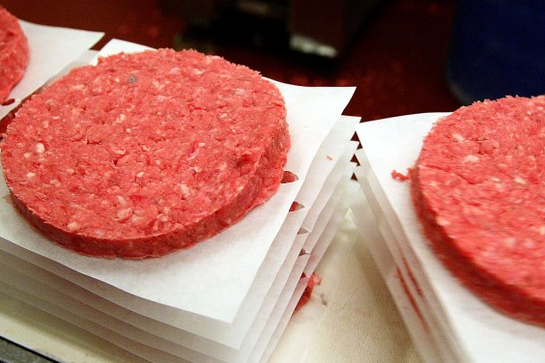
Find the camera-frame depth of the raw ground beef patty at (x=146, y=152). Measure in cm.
28.9
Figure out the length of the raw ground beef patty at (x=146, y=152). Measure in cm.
11.8
